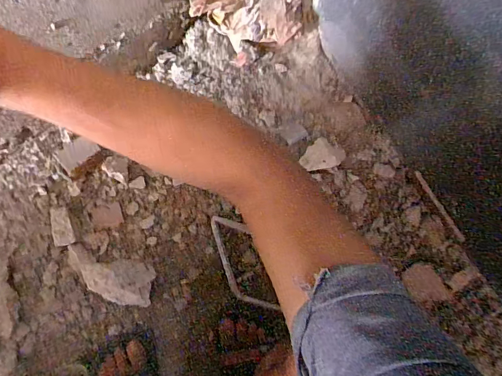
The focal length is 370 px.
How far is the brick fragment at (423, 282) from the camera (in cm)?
68.7
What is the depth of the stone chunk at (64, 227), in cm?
62.7
